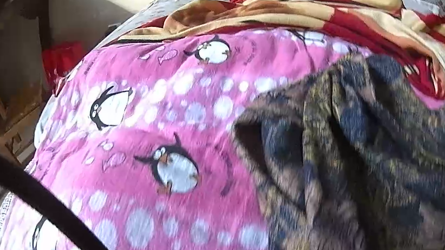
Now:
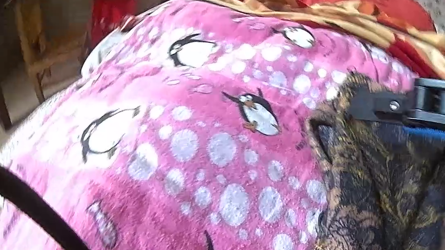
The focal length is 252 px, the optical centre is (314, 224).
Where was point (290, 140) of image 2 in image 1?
[213, 188]
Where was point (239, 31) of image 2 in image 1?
[149, 68]
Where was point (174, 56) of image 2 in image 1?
[96, 118]
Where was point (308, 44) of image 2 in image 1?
[223, 57]
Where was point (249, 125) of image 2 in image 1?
[164, 188]
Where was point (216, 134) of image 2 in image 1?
[132, 214]
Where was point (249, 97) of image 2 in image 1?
[163, 150]
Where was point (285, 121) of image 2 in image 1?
[206, 164]
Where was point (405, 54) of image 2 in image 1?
[346, 29]
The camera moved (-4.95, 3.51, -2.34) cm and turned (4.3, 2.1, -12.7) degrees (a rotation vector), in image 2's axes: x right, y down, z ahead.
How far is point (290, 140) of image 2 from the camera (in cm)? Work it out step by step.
Match in image 1: (213, 188)
Lens distortion: too large to triangulate
Depth by eye ≈ 18.1 cm
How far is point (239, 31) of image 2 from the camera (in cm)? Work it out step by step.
Match in image 1: (149, 68)
Lens distortion: too large to triangulate
Depth by eye ≈ 19.7 cm
